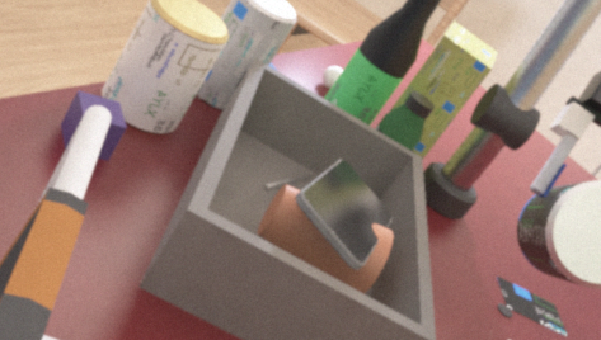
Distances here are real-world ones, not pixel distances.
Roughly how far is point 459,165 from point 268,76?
263 mm

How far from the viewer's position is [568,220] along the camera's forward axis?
0.53 m

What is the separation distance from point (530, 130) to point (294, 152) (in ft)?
0.88

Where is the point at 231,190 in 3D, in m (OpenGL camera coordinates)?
(-0.061, -0.019, -0.728)

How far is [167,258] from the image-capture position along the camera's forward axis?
1.830 ft

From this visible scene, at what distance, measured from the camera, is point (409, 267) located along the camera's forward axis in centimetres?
66.3

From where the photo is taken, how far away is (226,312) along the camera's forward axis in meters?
0.57

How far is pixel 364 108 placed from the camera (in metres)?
0.87

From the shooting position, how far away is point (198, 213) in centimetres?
54.1

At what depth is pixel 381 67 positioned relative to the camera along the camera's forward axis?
849mm

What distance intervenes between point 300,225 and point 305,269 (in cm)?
9.2

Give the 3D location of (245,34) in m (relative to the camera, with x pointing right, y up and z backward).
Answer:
(-0.053, 0.133, -0.796)

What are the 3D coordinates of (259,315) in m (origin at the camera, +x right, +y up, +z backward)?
(-0.029, -0.103, -0.573)

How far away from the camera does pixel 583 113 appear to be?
0.58 m

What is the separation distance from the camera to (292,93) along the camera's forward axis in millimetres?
803
